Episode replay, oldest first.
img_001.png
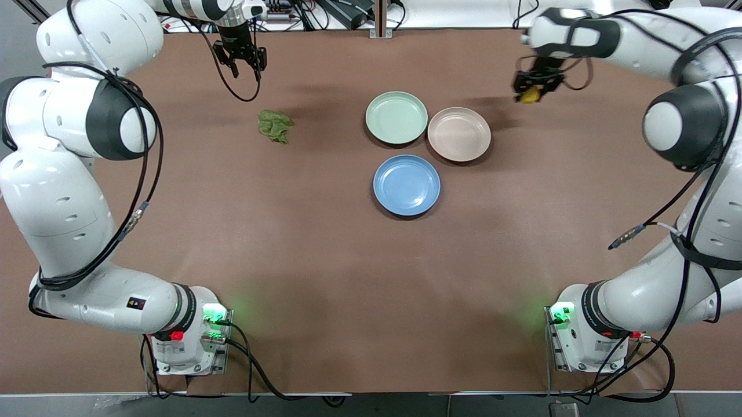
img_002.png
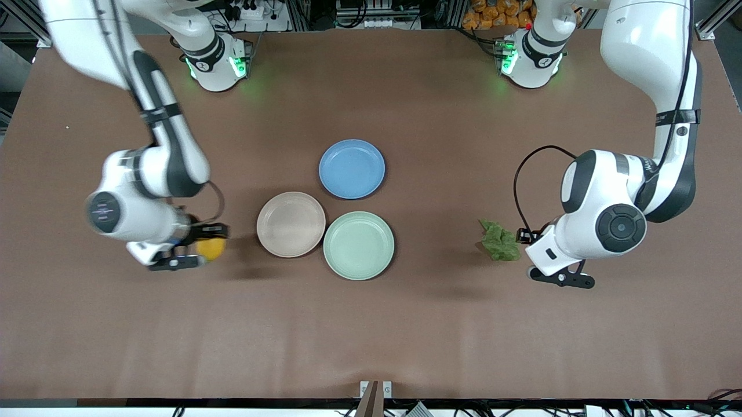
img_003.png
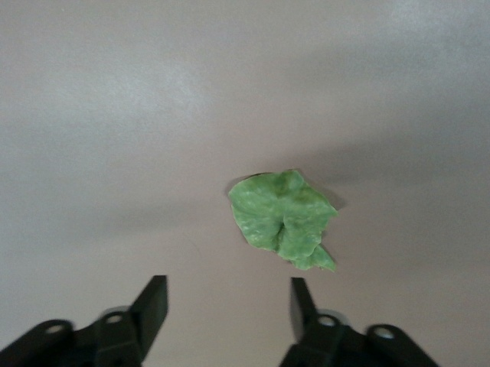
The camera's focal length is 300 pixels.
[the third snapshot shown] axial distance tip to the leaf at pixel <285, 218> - 14.6 cm
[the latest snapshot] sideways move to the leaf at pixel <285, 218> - 4.9 cm to the right
